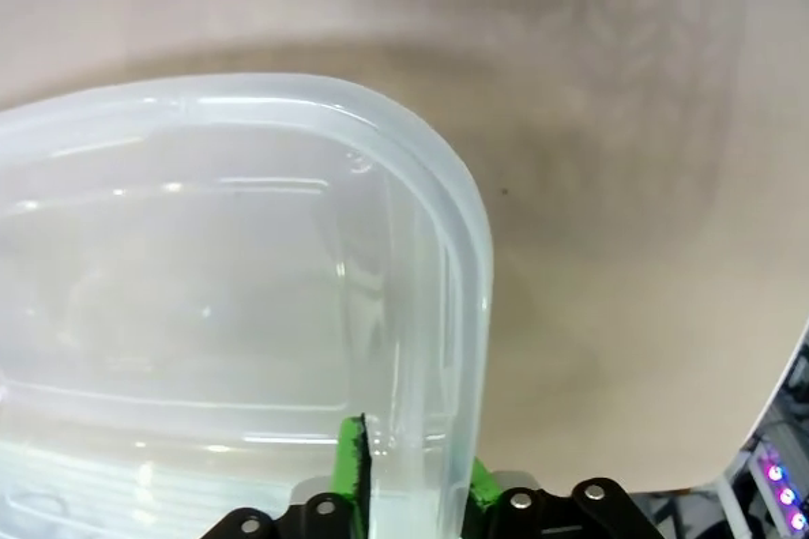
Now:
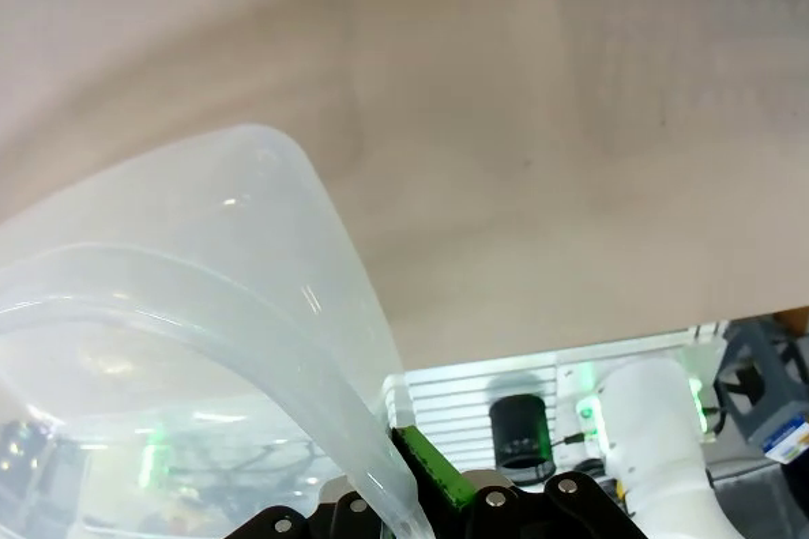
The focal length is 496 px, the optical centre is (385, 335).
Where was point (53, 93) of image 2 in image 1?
out of view
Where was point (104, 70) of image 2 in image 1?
out of view
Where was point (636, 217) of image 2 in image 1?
[221, 322]
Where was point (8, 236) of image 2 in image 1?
out of view
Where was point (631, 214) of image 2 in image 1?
[211, 317]
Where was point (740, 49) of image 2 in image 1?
[374, 66]
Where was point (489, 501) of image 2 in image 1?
on the gripper
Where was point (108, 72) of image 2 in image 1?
out of view
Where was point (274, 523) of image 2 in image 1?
on the gripper
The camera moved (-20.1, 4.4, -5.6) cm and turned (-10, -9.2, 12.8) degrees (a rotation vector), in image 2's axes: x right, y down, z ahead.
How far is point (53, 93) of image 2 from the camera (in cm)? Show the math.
Match in image 1: out of view, so can't triangulate
Depth ≈ 22.4 cm
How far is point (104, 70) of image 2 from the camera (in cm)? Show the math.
Match in image 1: out of view, so can't triangulate
Depth ≈ 21.8 cm
